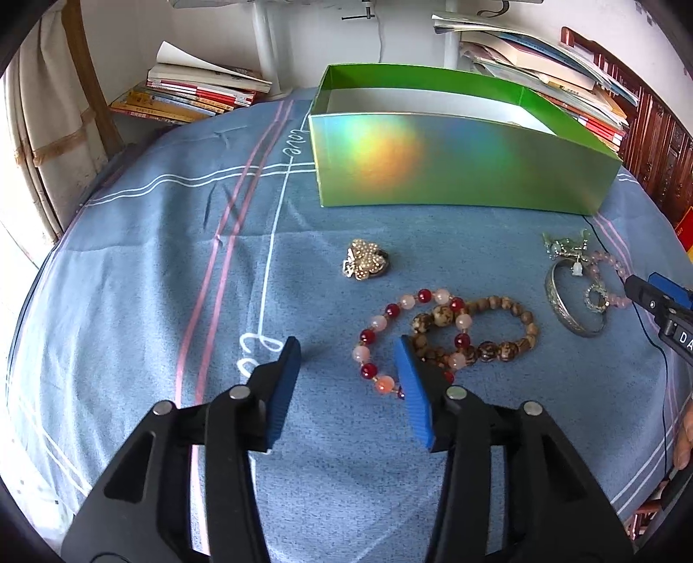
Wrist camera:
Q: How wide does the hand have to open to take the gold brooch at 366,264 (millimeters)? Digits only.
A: 25
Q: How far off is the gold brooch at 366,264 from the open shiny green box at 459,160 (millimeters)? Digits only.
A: 95
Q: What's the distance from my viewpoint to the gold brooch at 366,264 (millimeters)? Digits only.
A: 144
